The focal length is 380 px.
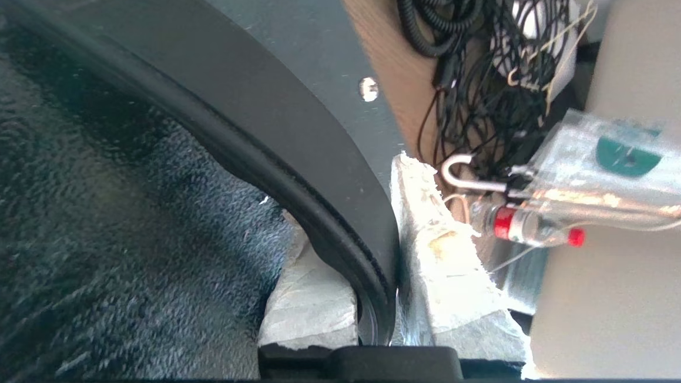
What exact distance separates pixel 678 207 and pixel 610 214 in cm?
8.6

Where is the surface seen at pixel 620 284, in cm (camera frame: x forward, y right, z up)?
(62.2, 46.4, -15.4)

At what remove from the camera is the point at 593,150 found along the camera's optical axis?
1.859 feet

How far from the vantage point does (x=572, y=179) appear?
571mm

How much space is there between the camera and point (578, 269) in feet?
2.216

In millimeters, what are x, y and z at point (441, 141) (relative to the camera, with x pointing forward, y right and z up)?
(664, 178, 88)

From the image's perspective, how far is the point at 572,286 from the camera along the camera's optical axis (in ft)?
2.224

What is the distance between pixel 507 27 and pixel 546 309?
52.6cm

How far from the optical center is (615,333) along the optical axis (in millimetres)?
615

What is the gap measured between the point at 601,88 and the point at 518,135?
0.167 m

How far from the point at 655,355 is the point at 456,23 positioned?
59.6 cm

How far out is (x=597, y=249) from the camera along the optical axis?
0.656 metres

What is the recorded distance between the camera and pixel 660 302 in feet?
1.901

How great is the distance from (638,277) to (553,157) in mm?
245

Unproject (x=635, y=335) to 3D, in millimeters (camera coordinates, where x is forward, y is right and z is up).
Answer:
(594, 467, -228)

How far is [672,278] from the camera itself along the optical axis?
0.573 m

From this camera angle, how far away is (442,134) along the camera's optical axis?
660 mm
